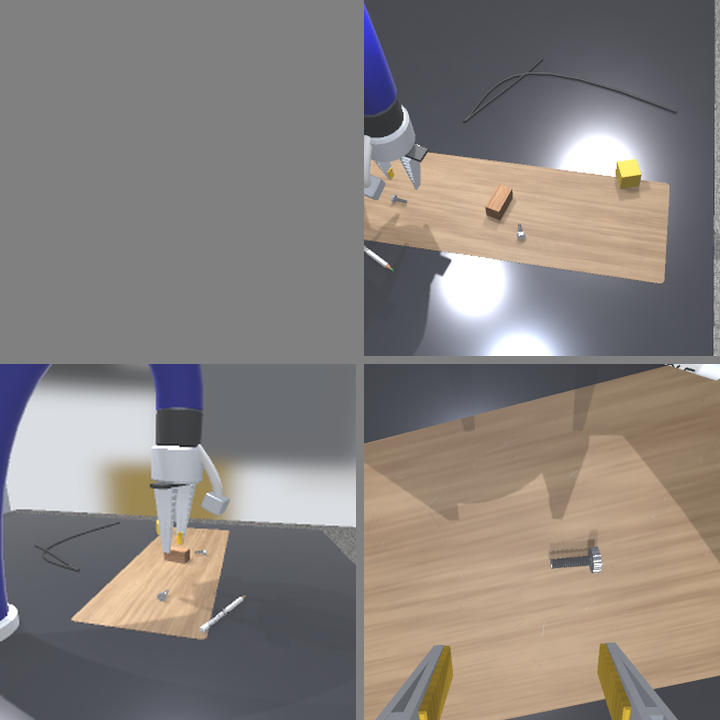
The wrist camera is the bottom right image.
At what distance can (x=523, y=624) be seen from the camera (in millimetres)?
180

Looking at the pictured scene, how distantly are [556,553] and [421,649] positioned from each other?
0.107 metres

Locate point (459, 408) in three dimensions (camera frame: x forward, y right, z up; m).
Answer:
(0.133, -0.039, 0.063)

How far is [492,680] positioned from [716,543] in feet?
0.545

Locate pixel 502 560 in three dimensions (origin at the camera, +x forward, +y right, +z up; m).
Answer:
(0.163, -0.023, -0.010)

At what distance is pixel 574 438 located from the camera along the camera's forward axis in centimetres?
14.2

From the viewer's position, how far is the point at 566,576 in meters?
0.169

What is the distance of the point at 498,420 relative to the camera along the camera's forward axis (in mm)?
136

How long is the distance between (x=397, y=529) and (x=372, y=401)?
0.203 feet

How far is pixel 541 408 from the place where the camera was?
0.135 m

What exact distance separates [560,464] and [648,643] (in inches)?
5.17

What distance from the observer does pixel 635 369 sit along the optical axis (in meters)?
0.133

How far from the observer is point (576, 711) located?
0.212 metres

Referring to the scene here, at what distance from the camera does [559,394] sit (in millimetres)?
134

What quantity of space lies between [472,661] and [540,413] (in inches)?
6.15

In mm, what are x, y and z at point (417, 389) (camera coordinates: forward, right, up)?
(129, -57, 70)

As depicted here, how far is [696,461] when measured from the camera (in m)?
0.150

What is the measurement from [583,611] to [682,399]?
0.412 ft
